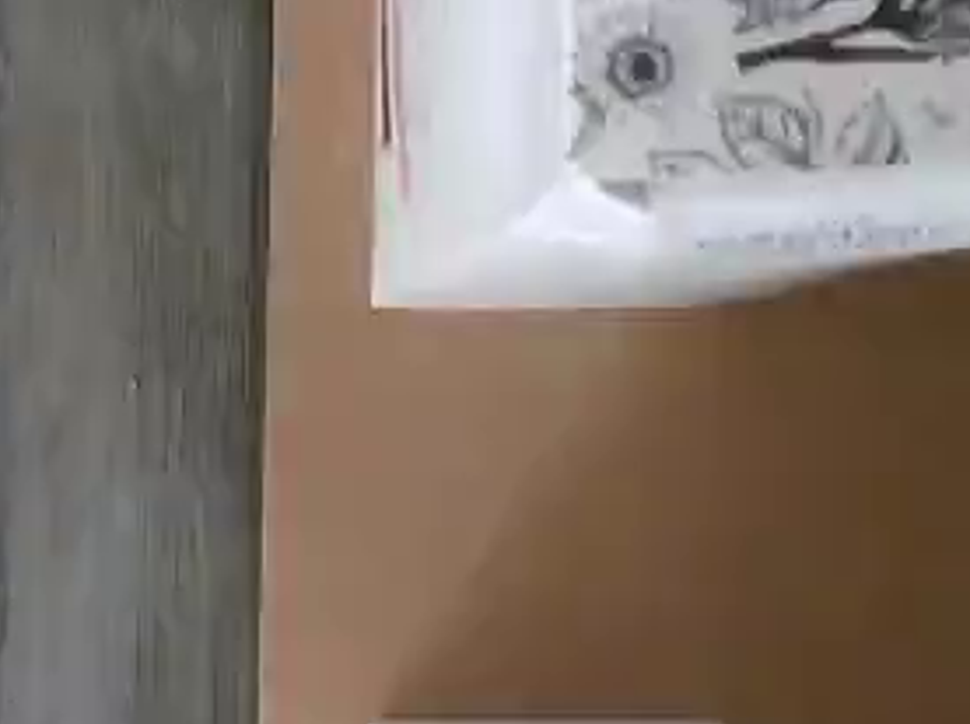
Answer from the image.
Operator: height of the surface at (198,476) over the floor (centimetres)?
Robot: 0.0
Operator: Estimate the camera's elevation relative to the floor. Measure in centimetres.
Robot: 46.6
